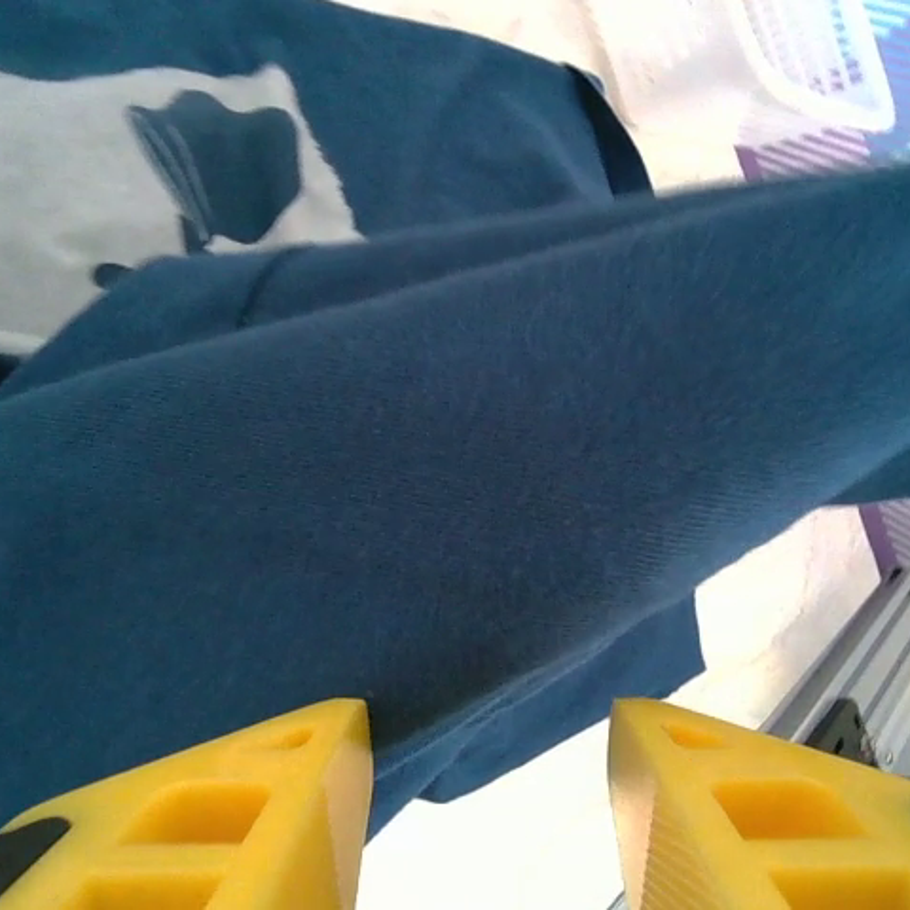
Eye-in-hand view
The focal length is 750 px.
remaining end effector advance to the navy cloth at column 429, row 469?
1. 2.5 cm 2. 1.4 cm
1
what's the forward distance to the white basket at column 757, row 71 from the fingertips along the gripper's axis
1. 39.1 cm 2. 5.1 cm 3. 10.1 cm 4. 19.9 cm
1
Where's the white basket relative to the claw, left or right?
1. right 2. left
1
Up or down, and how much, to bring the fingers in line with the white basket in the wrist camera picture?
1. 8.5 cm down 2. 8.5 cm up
2
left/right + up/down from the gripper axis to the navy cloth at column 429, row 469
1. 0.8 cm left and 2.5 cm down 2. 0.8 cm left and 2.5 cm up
2
